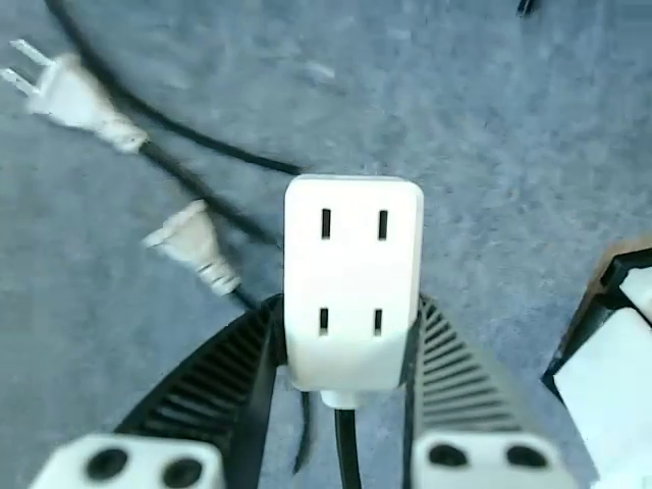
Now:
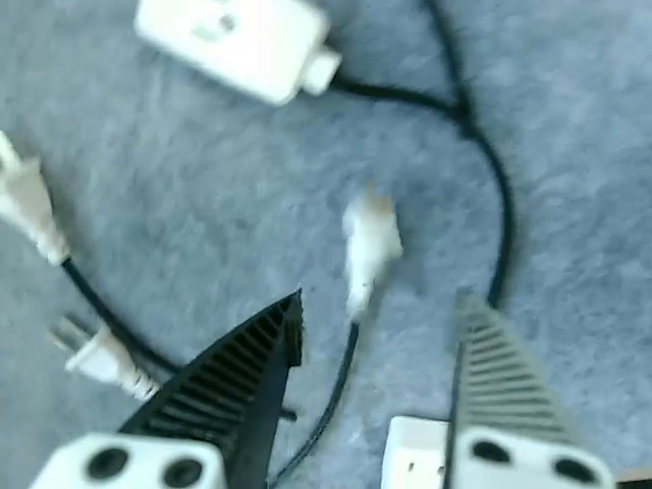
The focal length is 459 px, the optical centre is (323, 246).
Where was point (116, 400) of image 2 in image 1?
[110, 160]
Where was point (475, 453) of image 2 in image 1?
on the gripper
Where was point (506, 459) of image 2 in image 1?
on the gripper
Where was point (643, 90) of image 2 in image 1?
out of view
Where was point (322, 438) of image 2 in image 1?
hidden
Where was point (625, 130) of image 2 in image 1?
out of view
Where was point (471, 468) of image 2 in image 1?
on the gripper
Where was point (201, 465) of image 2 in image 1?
on the gripper
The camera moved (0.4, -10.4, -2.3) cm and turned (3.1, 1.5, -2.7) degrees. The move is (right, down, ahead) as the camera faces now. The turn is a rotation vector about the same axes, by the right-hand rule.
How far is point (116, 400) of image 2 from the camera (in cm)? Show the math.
In image 1: (110, 160)
Lens distortion: small
Corrected for the turn = (110, 160) rotated by (-3.1, -1.5, 2.7) degrees = (101, 174)
Shift in y = 174 - 400 = -226 px
Pixels from centre = 174 - 246 = -72 px
Depth = (focal length * move down - pixels from centre * move ahead) / shift = (459 * (-10.4) - (-72) * (-2.3)) / (-226) = (-4773.6 - 165.6) / (-226) = -4939.2 / (-226) = 21.9 cm
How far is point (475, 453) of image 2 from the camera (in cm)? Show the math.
In image 1: it moves with the camera, so can't triangulate
Depth by eye: about 7.5 cm
